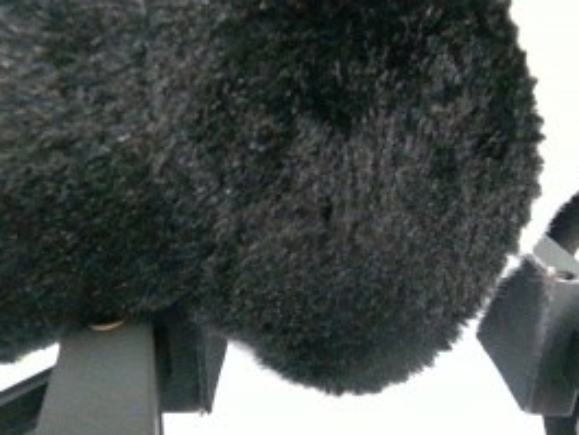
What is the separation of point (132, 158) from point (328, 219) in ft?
0.092

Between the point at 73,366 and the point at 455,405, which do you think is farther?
the point at 455,405

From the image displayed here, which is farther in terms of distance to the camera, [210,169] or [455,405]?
[455,405]

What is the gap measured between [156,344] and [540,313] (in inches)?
2.35

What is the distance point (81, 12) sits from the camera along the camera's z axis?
2.35 inches

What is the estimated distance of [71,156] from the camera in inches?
2.44

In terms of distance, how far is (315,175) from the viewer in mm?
65

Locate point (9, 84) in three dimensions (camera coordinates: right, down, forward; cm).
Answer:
(-3.5, -1.7, 5.9)

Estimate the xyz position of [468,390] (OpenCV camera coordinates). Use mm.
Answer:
(87, 84, 230)

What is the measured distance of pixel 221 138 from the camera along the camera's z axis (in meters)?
0.064

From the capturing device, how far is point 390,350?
0.075 m

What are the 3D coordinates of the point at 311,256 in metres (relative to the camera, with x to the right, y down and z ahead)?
(0.003, 0.006, 0.068)

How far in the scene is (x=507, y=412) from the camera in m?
0.225

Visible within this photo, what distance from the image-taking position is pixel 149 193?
0.216ft

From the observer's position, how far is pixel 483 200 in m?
0.067

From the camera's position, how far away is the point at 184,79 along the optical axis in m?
0.061

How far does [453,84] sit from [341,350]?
1.68 inches

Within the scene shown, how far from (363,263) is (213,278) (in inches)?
0.88

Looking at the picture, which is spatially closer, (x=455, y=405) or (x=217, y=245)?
(x=217, y=245)

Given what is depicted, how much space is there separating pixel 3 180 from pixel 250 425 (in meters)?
0.192

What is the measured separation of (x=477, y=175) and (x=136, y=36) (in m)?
0.050
